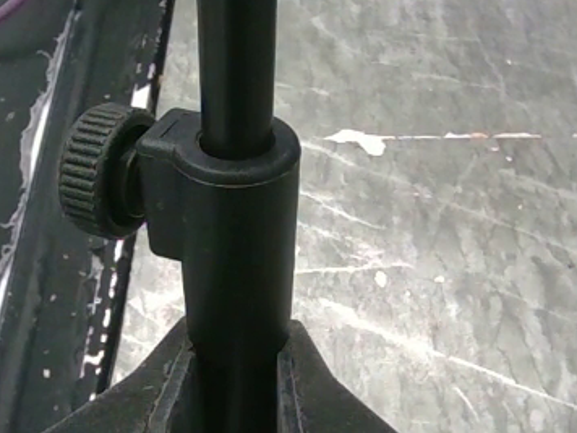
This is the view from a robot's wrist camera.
Okay, how far behind the point at (370, 415) does the point at (532, 257) sit (millimetres)? Return JSON.
Answer: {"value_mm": 265}
Okay, how far behind the point at (342, 334) does the point at (75, 83) sit (millimetres)? Return JSON.
Answer: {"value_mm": 88}
So how far away from us is the point at (162, 98) in this picture (millimetres)? Return JSON.
Answer: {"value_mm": 427}
Please tell me the depth of the point at (287, 383) as seen from the camera. [millimetres] Return JSON.
Answer: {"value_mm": 102}
how far is the point at (75, 83) from the point at (370, 415) in real life
[millimetres] Return JSON.
Answer: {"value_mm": 390}
distance camera the point at (55, 252)
[millimetres] Return JSON.
Answer: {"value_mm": 386}
What distance is there between the point at (287, 383) and the point at (162, 98) (millimetres)? Return JSON.
Answer: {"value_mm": 347}
